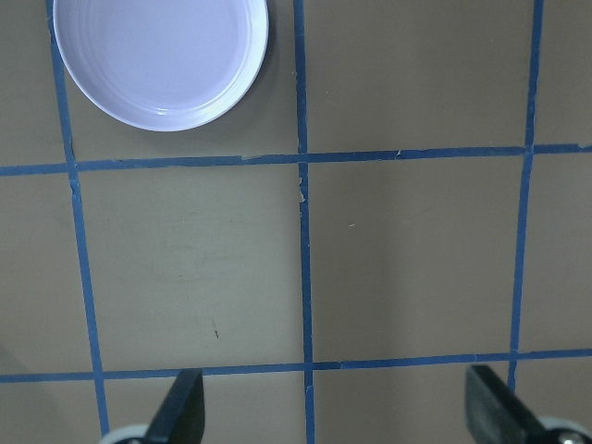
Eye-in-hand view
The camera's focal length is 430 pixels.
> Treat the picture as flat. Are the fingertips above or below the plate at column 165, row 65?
Below.
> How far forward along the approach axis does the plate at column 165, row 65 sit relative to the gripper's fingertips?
~11.4 inches.
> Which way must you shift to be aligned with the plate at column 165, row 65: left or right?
Left.
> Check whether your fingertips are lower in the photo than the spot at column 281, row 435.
No.
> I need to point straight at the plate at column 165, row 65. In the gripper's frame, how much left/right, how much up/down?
Left: 5.8 inches, up: 7.3 inches.
